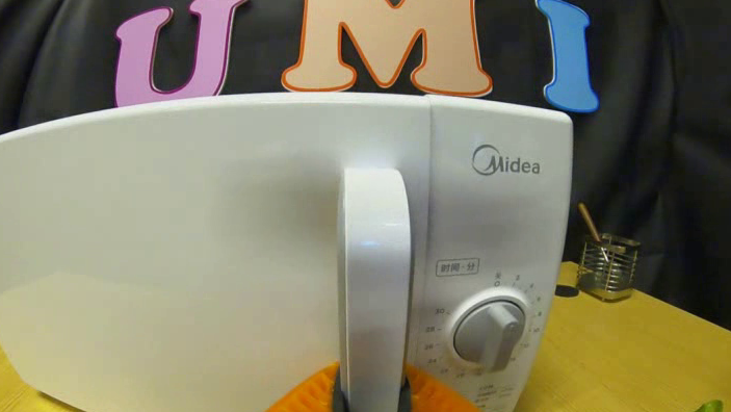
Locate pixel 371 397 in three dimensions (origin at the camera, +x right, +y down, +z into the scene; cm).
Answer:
(0.2, 7.3, 9.5)

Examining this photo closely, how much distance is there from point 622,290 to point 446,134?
1.680 feet

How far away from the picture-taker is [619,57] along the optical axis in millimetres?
494

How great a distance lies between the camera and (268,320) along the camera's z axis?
0.121 meters

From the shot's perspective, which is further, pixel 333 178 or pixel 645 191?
pixel 645 191

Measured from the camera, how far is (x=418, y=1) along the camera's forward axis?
442mm

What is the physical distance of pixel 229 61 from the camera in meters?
0.449

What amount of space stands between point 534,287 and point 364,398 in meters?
0.094

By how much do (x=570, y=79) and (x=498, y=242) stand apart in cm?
57.1

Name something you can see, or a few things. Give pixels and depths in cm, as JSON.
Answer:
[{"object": "microwave oven", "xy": [494, 196], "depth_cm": 12.3}, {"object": "door", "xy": [161, 258], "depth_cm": 11.4}]

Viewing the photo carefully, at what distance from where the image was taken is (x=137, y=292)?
0.377 ft

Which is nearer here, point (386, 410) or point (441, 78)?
point (386, 410)

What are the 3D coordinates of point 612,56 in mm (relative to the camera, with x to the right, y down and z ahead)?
(524, -371, 494)

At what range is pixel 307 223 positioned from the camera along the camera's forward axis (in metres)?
0.116

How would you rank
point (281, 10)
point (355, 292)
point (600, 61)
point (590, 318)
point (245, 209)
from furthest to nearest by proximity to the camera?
point (600, 61)
point (281, 10)
point (590, 318)
point (245, 209)
point (355, 292)

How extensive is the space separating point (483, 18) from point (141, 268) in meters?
0.601

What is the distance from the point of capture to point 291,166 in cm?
11.2

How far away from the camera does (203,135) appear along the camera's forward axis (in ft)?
0.354
